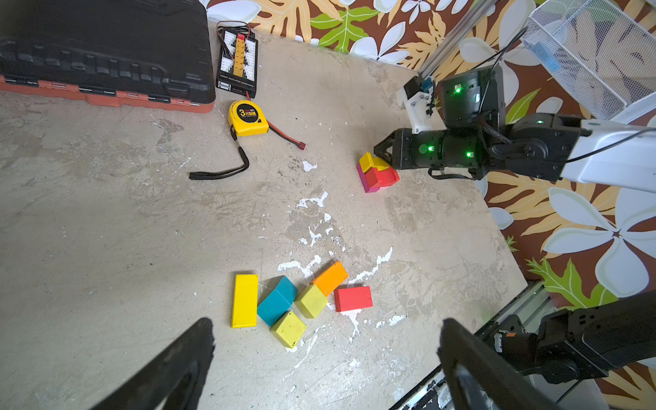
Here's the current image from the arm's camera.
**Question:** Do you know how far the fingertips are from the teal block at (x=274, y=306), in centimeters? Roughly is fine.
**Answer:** The fingertips are 23 cm from the teal block at (x=274, y=306).

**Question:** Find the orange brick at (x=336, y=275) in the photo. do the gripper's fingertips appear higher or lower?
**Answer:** In the photo, the gripper's fingertips appear lower than the orange brick at (x=336, y=275).

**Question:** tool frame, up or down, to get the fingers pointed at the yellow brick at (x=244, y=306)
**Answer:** For pointing at the yellow brick at (x=244, y=306), the required vertical shift in the end effector's frame is down.

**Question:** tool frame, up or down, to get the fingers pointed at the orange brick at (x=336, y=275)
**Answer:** In the gripper frame, pointing straight at the orange brick at (x=336, y=275) requires the gripper to move down.

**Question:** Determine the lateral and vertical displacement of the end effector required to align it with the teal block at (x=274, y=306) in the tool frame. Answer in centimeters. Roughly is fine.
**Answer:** In gripper coordinates, pointing the fingers straight at the teal block at (x=274, y=306) calls for a shift of 6 cm to the left and 16 cm down.

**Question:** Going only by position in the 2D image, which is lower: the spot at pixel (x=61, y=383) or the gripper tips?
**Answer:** The spot at pixel (x=61, y=383) is lower in the 2D image.

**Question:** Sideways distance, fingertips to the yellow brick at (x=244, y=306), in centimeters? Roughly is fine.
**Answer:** My estimate is 10 cm to the left.

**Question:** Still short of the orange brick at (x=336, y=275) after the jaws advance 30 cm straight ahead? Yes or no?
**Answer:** no

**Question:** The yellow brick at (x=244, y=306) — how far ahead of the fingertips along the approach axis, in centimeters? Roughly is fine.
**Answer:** Close to 14 cm.

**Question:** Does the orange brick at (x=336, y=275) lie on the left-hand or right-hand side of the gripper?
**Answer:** I'm going with right.

